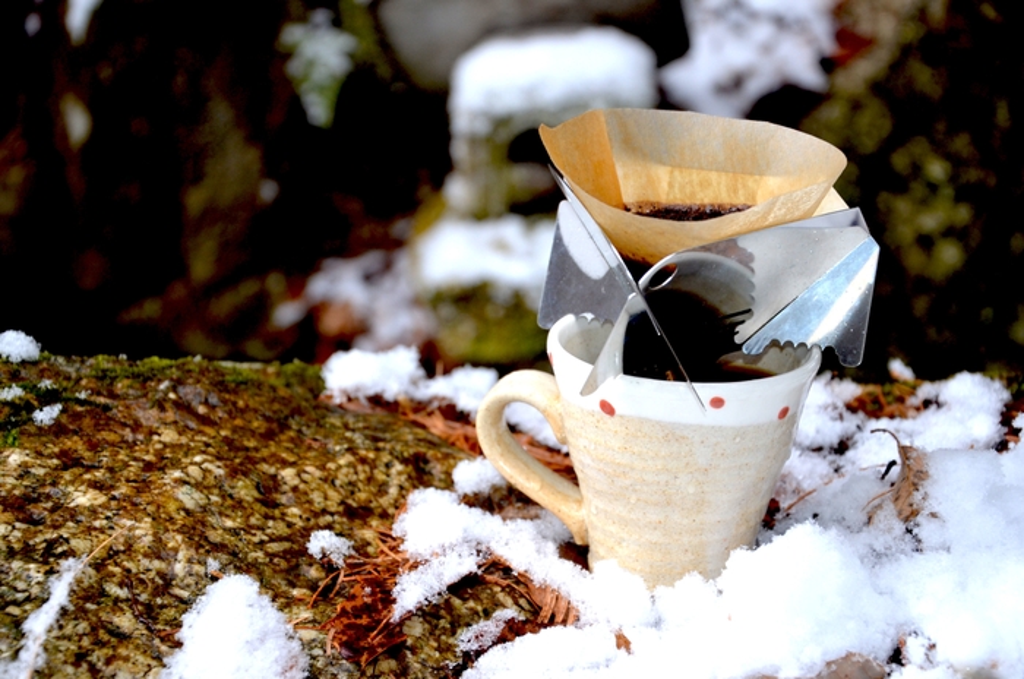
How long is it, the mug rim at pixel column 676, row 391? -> 8.0 cm
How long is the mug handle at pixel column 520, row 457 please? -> 6.7 cm
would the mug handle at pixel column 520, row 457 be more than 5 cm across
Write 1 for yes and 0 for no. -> 0
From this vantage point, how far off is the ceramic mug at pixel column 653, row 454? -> 36.9 cm
